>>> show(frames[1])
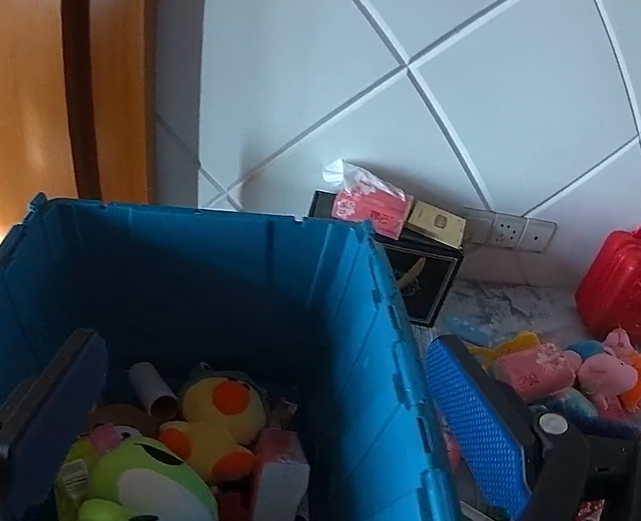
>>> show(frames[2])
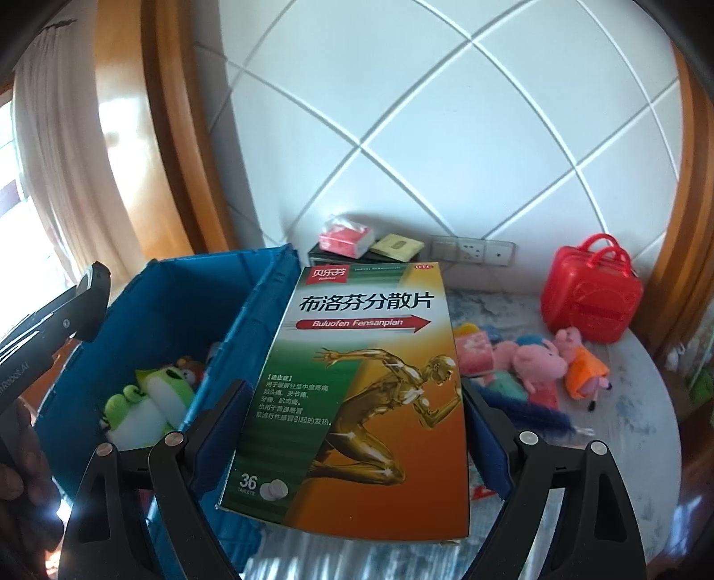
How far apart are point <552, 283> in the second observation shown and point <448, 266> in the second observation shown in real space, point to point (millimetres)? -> 321
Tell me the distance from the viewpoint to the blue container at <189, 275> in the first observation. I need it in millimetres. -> 507
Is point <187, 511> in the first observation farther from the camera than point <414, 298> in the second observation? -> Yes.
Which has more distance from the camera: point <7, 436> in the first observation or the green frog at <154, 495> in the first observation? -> green frog at <154, 495> in the first observation
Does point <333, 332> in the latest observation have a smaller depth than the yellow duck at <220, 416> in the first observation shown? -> Yes.
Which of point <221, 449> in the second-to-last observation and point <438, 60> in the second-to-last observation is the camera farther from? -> point <438, 60> in the second-to-last observation
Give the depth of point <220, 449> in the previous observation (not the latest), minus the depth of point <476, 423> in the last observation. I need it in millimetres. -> 386
